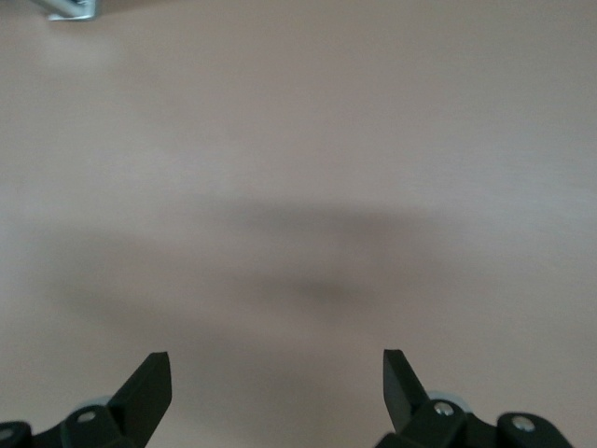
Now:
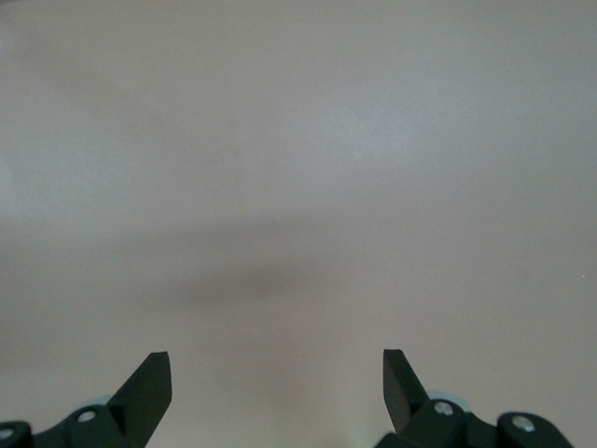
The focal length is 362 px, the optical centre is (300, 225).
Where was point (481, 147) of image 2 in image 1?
out of view
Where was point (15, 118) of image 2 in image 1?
[87, 141]
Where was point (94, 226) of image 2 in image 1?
[132, 290]
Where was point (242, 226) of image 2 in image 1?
[309, 359]
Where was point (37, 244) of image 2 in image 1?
[73, 289]
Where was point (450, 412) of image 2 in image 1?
on the gripper
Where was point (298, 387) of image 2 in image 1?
out of view
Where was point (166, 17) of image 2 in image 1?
[279, 46]
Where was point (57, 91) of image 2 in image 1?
[133, 120]
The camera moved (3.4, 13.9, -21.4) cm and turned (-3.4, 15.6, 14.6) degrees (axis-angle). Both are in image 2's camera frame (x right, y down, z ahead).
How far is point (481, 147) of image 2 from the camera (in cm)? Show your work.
Match in image 1: out of view, so can't triangulate
Estimated depth ≈ 59.9 cm
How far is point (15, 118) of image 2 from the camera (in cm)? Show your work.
Match in image 1: (87, 141)
Lens distortion: small
Without the rotation = (87, 141) rotated by (3.4, -15.6, -14.6) degrees = (-103, 181)
Parallax in x = -103 - 15 = -118 px
Pixels from centre = -103 - 300 = -403 px
Depth = (focal length · move right - pixels from centre · move ahead) / parallax = (362 · 3.4 - (-403) · (-21.4)) / (-118) = (1230.8 - 8624.2) / (-118) = -7393.4 / (-118) = 62.7 cm
